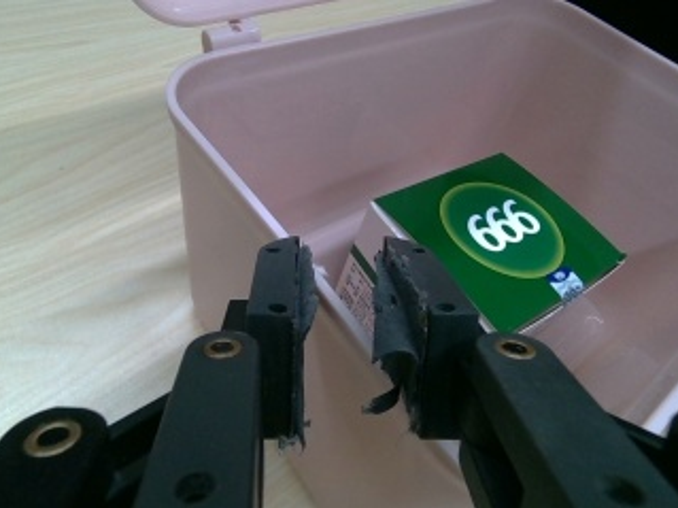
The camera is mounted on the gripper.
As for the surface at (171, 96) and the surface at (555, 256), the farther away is the surface at (555, 256).
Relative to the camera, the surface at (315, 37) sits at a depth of 17.4 cm.
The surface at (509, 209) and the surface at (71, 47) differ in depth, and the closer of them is the surface at (509, 209).
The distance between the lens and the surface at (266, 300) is 7.8 cm.
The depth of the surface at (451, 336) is 7.8 cm.
